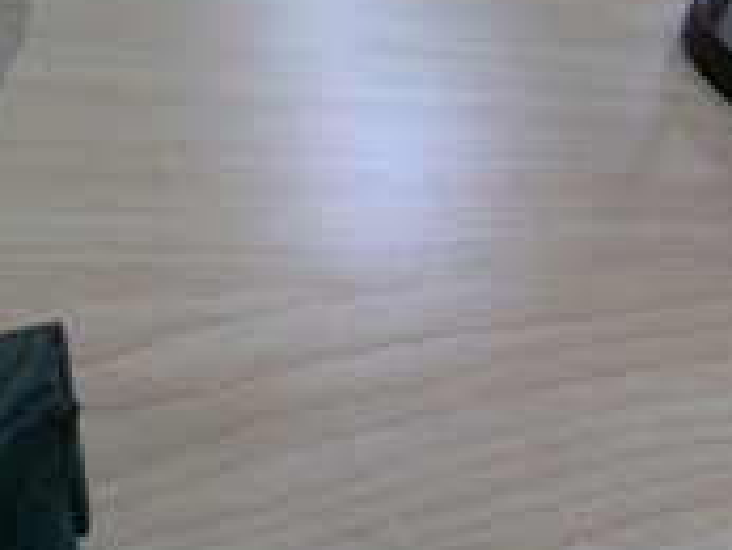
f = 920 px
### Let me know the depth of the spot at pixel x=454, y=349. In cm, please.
Somewhere near 16.9 cm.

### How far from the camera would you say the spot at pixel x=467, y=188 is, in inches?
Estimated at 8.2 in.

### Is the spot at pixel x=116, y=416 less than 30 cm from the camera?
Yes.

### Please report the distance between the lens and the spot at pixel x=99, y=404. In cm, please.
Depth: 15.0 cm.

